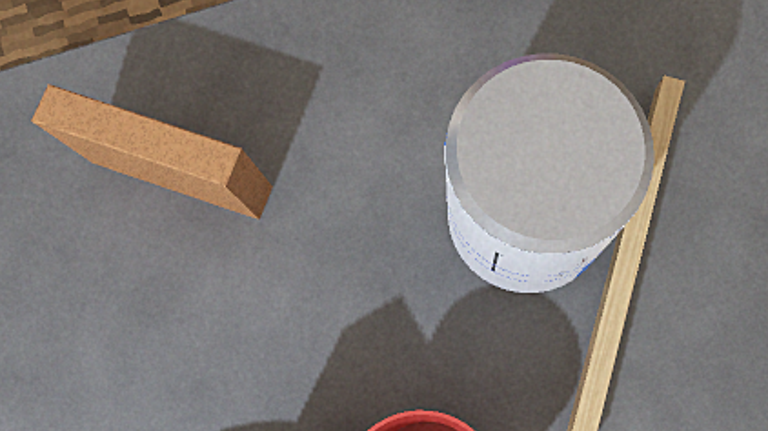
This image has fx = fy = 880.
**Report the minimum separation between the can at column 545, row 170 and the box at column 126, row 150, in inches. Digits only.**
3.3

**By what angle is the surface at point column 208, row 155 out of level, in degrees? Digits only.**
0

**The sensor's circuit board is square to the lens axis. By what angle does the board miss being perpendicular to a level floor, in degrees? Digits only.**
77

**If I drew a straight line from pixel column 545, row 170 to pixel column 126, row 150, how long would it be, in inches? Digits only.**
6.8

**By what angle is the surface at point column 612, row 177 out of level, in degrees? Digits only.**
0

